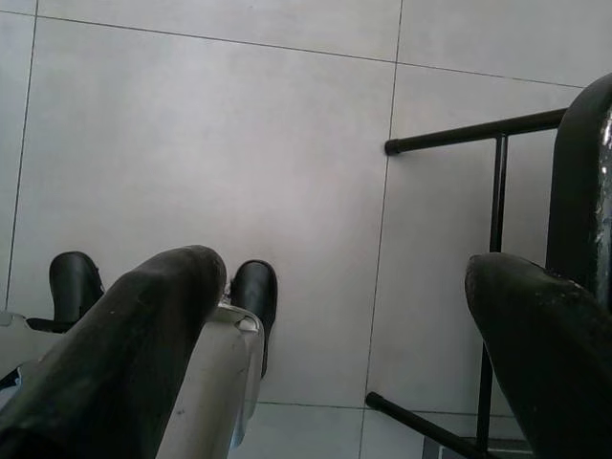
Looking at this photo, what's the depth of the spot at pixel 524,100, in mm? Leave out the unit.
652
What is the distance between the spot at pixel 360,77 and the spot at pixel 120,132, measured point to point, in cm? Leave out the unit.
38.8
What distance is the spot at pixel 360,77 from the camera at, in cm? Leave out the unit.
62.9
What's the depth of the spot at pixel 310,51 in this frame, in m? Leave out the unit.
0.618
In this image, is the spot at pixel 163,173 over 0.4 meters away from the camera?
yep
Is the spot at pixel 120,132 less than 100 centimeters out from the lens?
yep
